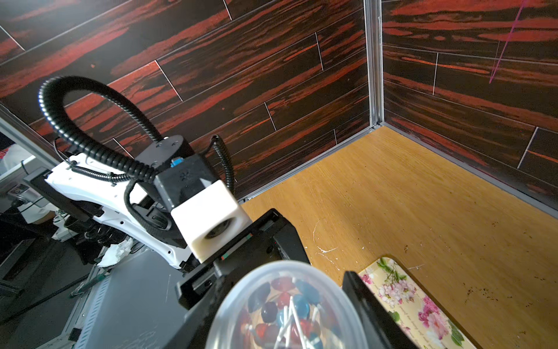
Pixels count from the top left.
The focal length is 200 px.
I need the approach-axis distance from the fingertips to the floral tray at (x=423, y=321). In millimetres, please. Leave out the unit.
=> 144
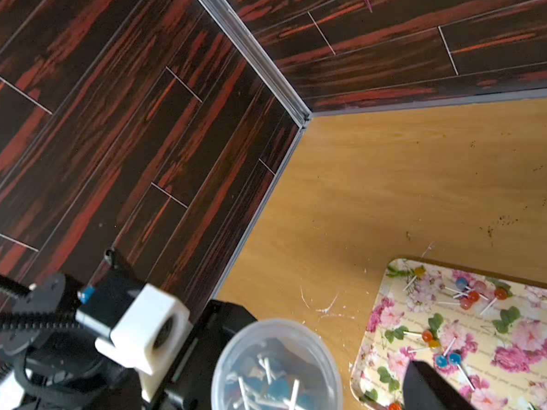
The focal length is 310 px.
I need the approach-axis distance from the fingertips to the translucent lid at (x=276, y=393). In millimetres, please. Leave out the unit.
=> 22
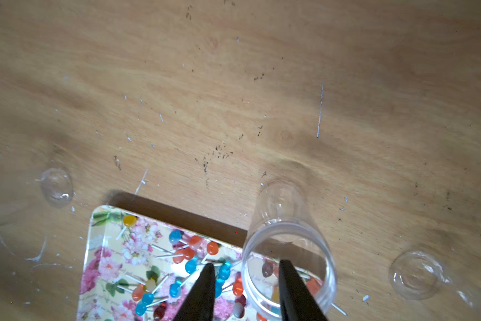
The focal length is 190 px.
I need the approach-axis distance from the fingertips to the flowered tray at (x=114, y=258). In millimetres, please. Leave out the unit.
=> 108
